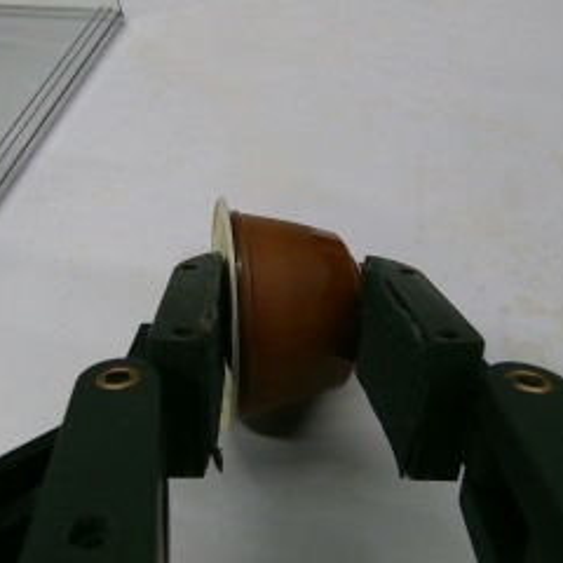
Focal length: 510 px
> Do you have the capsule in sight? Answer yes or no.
Yes.
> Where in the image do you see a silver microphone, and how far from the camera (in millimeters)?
No silver microphone in this image.
